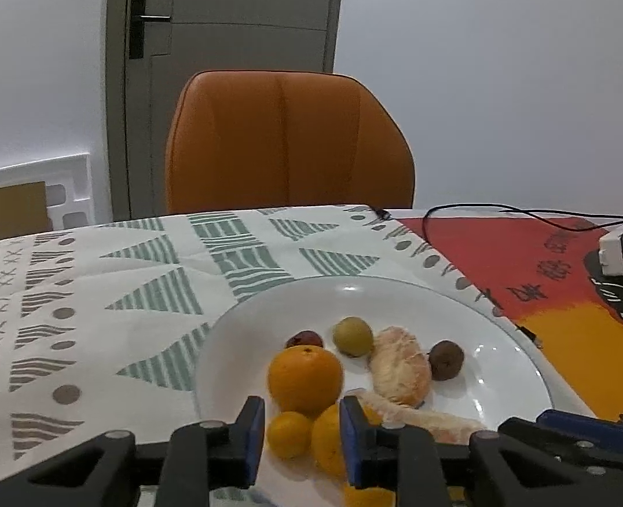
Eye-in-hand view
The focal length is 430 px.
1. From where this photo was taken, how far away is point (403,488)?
approximately 69 mm
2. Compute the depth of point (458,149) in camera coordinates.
approximately 1134 mm
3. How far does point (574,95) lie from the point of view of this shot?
approximately 758 mm
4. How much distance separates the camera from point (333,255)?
approximately 433 mm
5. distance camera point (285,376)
approximately 231 mm
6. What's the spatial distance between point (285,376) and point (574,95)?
approximately 888 mm
